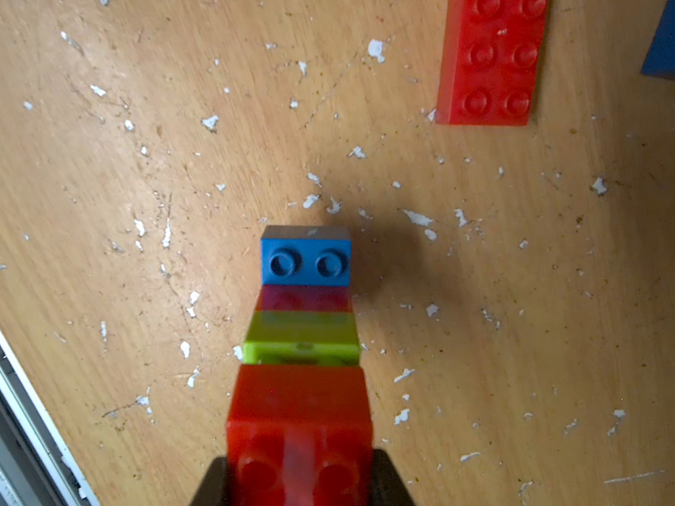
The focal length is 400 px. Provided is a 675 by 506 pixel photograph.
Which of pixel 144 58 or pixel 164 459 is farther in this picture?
pixel 164 459

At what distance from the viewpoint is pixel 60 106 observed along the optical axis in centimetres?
17.0

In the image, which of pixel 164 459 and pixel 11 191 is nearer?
pixel 11 191

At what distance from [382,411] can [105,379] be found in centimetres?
15.6

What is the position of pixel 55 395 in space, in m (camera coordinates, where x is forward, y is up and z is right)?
(0.214, -0.077, -0.164)

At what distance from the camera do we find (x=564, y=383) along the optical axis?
0.227 metres

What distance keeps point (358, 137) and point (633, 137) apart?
0.119 metres

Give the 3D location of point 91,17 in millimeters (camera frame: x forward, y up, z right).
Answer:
(162, 97, -108)

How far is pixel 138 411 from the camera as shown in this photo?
219 mm

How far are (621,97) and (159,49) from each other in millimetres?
201

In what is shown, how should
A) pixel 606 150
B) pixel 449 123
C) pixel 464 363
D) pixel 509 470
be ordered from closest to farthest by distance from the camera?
1. pixel 449 123
2. pixel 606 150
3. pixel 464 363
4. pixel 509 470

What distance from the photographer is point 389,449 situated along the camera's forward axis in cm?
23.4

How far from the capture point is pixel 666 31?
0.175 m

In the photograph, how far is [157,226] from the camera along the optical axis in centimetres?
19.0

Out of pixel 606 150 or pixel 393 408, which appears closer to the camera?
pixel 606 150

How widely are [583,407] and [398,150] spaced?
0.537ft

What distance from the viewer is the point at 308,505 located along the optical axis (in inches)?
3.23

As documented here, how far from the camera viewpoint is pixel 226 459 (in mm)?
90

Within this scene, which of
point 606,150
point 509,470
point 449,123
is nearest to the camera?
point 449,123

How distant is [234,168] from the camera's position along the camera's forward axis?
18.4 cm

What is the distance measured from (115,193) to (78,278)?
0.050 m

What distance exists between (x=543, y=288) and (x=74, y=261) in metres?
0.237

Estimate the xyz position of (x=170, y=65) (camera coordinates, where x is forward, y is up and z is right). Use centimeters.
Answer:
(16.9, 7.8, -7.5)
